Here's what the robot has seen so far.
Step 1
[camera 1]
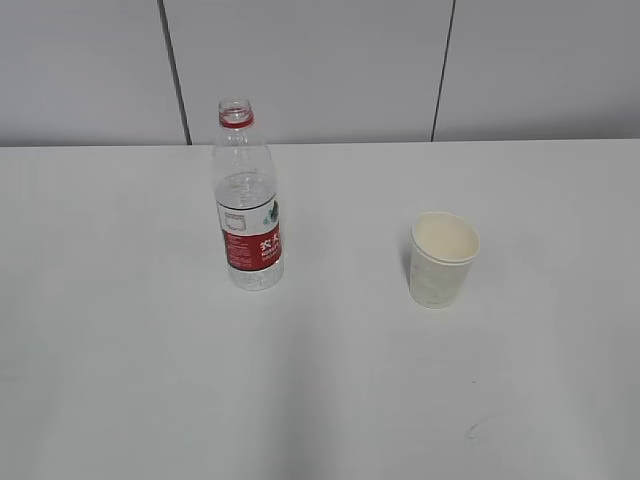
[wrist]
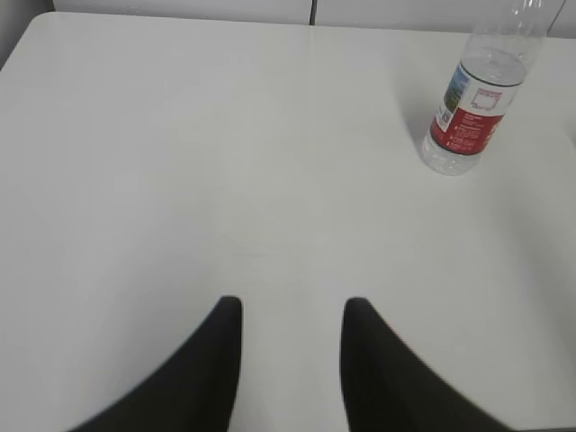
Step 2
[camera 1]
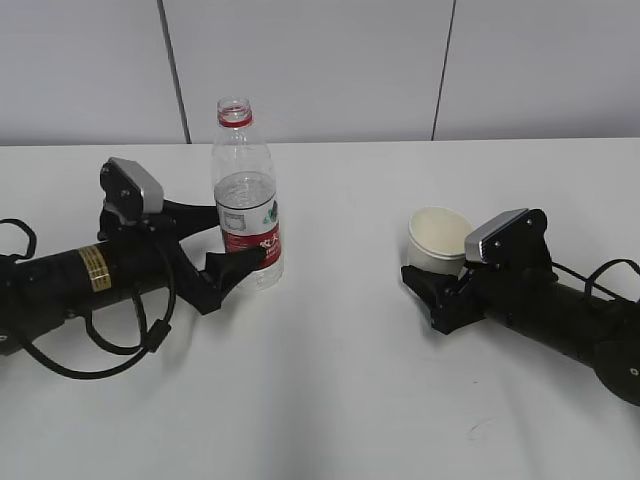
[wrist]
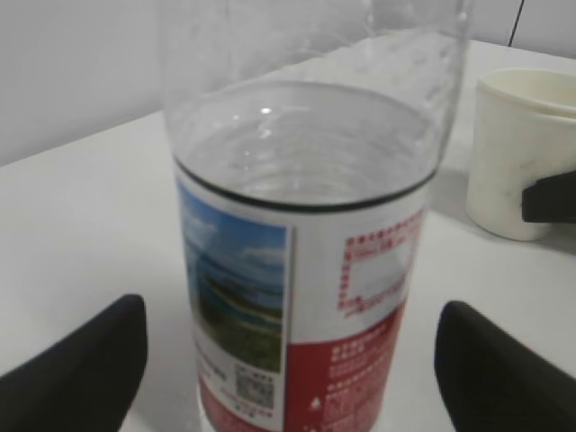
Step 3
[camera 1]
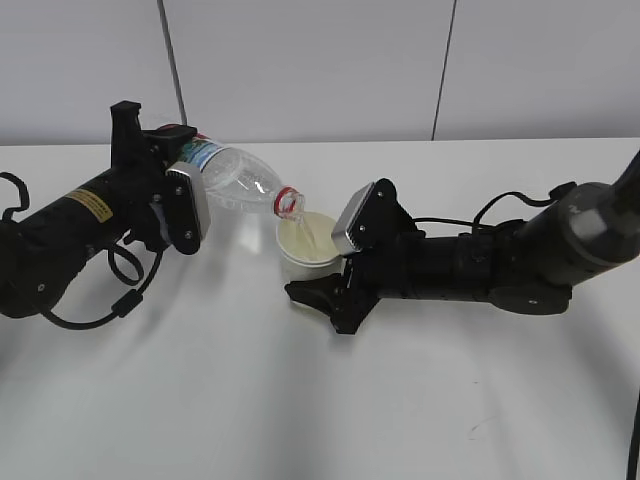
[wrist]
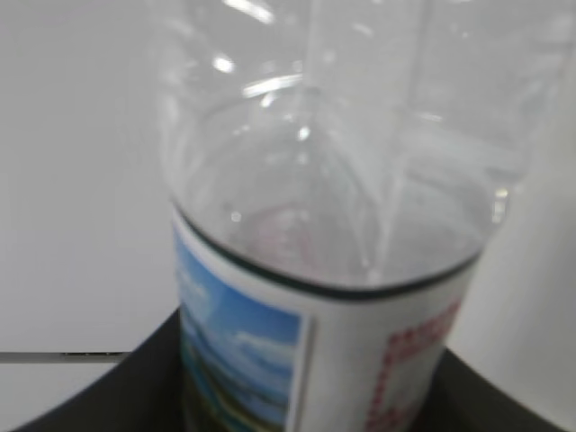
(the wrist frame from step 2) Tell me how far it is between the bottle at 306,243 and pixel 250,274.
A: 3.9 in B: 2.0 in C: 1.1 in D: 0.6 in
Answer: D: 0.6 in
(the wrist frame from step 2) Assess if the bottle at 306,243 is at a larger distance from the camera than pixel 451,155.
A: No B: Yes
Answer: A: No
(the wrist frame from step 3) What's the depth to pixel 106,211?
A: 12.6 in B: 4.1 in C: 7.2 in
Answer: A: 12.6 in
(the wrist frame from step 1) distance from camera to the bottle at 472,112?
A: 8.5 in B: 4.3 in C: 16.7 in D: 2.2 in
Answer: C: 16.7 in
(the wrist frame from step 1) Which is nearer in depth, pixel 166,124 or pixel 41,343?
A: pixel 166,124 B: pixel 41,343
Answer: B: pixel 41,343
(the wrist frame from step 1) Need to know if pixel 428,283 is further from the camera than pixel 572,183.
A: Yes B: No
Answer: B: No
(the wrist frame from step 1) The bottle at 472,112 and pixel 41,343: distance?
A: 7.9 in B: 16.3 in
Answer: B: 16.3 in
